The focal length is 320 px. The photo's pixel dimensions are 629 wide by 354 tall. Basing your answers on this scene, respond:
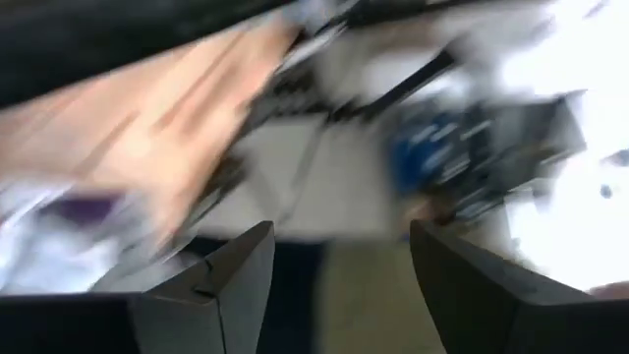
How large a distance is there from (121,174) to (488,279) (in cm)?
36.4

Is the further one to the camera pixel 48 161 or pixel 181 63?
pixel 181 63

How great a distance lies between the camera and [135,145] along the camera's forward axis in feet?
1.15

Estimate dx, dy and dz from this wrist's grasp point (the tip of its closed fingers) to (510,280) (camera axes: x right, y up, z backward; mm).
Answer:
(30, -2, 45)

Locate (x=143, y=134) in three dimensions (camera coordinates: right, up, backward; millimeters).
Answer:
(-196, 52, -359)

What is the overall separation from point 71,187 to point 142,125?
100 millimetres

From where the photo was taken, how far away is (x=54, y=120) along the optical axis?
0.916 ft

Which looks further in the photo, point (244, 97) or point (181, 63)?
point (244, 97)

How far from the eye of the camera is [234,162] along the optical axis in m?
0.50

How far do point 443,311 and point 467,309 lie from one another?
1.1 cm

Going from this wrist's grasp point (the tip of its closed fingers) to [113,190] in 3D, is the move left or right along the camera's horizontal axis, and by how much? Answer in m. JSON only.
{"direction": "left", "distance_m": 0.220}

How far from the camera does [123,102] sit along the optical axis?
33.6 cm

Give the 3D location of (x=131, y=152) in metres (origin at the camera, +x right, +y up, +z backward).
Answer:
(-0.202, 0.030, -0.345)

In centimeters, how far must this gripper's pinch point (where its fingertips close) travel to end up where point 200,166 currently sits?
37.2

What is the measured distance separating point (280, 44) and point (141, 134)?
1.206 feet

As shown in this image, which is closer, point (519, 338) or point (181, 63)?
point (519, 338)

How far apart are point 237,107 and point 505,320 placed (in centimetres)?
49.7

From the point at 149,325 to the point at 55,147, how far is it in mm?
324

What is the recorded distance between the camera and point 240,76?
51.6 cm

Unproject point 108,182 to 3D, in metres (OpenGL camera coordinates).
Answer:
(-0.212, -0.002, -0.322)

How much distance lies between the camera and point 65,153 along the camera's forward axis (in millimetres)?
286

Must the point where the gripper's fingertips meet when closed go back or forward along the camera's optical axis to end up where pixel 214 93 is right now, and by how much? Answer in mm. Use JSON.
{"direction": "forward", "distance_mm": 352}

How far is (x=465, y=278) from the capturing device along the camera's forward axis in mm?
74

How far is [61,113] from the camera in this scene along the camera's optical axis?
284 millimetres

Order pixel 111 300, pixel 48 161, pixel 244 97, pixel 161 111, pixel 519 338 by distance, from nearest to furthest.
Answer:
1. pixel 111 300
2. pixel 519 338
3. pixel 48 161
4. pixel 161 111
5. pixel 244 97

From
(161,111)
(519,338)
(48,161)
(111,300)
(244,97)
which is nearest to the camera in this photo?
(111,300)

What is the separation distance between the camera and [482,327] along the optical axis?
2.70 inches
